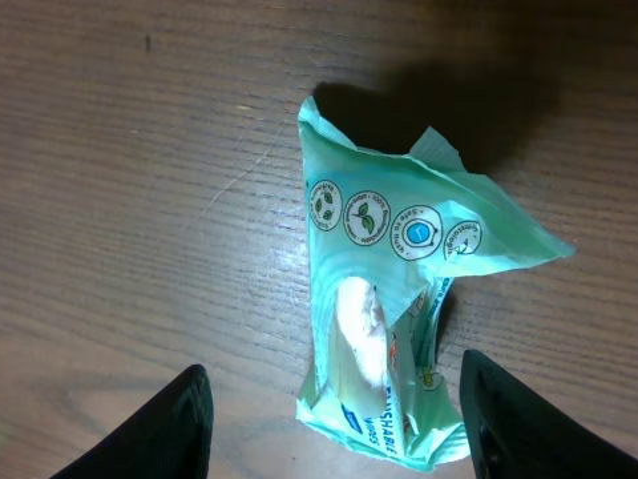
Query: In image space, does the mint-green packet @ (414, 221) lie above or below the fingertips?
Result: Above.
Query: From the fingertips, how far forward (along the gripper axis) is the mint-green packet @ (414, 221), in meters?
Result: 0.026 m.
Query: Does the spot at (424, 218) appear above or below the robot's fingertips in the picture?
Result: Above.
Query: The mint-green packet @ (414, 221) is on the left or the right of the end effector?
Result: Right.
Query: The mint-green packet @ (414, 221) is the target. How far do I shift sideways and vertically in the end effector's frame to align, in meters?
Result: Right 0.022 m, up 0.031 m.
